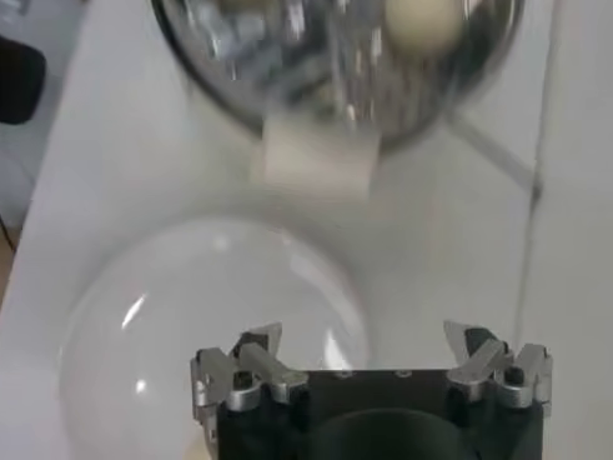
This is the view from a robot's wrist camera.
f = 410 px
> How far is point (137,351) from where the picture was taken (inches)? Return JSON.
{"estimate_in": 17.6}
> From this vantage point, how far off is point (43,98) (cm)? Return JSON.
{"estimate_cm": 90.6}
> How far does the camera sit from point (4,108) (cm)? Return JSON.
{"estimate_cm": 85.3}
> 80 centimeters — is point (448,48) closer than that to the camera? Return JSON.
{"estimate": true}
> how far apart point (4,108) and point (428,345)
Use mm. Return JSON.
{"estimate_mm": 899}
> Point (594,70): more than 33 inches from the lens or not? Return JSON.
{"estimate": false}
